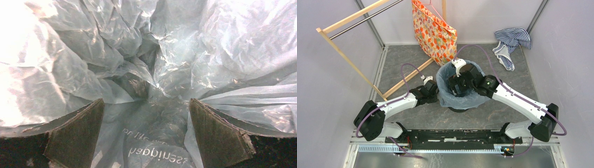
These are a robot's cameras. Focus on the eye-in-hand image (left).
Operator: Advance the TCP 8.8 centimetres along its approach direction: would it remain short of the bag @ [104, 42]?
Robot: no
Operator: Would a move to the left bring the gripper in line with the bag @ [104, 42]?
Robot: yes
